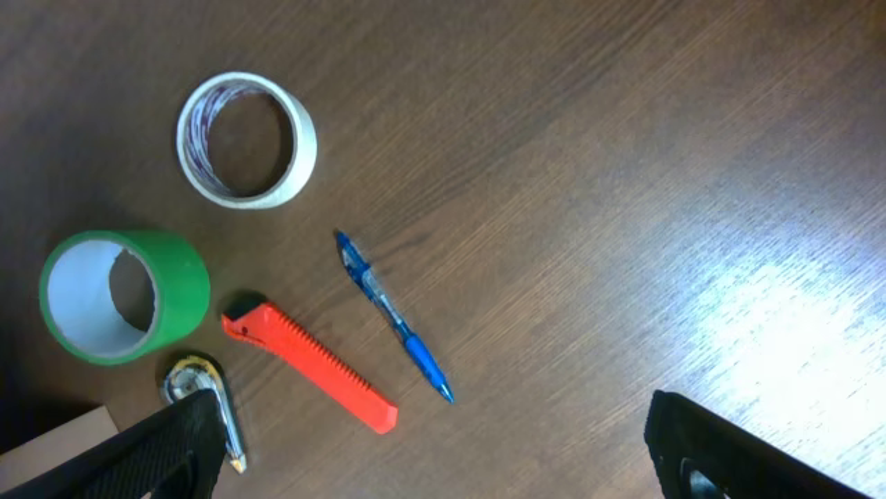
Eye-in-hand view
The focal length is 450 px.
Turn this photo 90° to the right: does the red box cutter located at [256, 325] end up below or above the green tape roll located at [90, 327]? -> below
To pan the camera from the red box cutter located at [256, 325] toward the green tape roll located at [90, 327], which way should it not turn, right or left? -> right
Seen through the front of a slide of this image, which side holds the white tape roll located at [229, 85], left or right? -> left
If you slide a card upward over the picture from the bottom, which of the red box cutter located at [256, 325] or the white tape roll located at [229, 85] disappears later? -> the white tape roll
